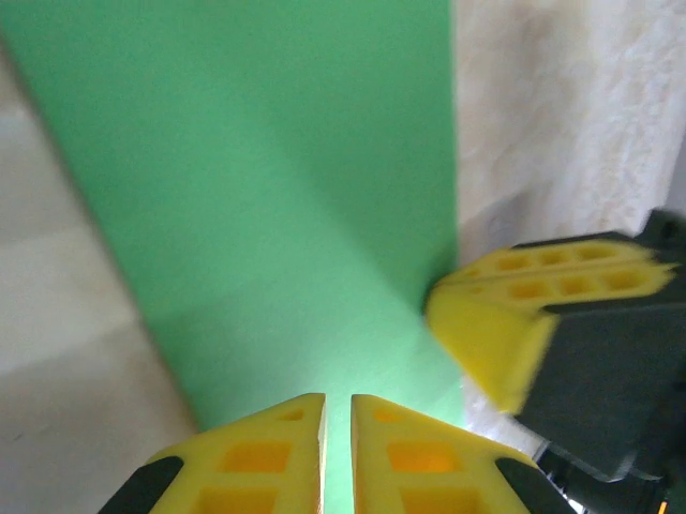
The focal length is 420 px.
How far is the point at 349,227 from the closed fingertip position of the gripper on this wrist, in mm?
43

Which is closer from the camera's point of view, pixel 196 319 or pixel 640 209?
pixel 196 319

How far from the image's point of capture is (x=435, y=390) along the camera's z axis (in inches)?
6.38

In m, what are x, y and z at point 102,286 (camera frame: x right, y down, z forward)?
(-0.036, 0.004, 0.064)

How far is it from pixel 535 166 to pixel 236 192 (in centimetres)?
14.3

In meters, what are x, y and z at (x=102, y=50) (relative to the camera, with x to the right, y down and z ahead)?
(-0.031, -0.028, 0.056)

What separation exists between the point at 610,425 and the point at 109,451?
0.119 m

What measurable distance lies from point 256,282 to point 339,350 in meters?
0.036

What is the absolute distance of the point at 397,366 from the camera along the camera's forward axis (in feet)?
0.446

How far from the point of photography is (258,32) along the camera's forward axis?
72 mm

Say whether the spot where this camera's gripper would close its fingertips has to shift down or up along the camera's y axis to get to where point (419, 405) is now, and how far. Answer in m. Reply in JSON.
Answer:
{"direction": "down", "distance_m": 0.019}

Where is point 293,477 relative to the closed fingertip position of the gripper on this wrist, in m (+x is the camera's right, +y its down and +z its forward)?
(-0.007, -0.004, -0.034)

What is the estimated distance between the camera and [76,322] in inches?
2.48

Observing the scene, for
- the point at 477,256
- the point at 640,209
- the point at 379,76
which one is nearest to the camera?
the point at 379,76

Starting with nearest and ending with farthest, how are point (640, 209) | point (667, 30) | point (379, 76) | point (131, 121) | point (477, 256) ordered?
1. point (131, 121)
2. point (379, 76)
3. point (477, 256)
4. point (667, 30)
5. point (640, 209)

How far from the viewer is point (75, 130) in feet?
0.185

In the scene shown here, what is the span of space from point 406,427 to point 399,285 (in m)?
0.055

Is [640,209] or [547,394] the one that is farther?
[640,209]

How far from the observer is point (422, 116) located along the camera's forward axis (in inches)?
4.35

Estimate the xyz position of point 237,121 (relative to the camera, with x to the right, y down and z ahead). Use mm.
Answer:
(-17, -24, 73)

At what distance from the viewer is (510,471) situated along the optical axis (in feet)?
0.198

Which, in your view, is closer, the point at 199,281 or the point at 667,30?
the point at 199,281

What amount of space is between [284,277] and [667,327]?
9.0 centimetres

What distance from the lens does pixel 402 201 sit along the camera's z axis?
0.374 feet

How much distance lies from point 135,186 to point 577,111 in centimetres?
20.1

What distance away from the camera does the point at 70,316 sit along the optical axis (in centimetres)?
6.2

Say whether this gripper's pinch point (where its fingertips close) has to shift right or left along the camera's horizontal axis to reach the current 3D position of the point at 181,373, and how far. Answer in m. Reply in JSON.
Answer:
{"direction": "left", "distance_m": 0.030}
